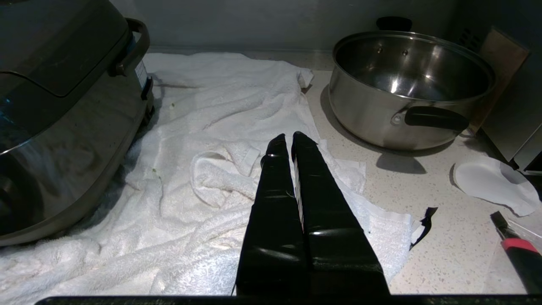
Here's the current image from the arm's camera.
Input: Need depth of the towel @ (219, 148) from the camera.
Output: roughly 41.0 centimeters
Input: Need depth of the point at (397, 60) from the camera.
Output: roughly 53.0 centimeters
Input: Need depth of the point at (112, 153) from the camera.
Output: roughly 35.1 centimeters
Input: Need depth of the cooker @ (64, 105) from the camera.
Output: roughly 26.0 centimeters
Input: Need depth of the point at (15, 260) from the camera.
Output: roughly 29.6 centimeters
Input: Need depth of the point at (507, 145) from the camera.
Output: roughly 40.8 centimeters
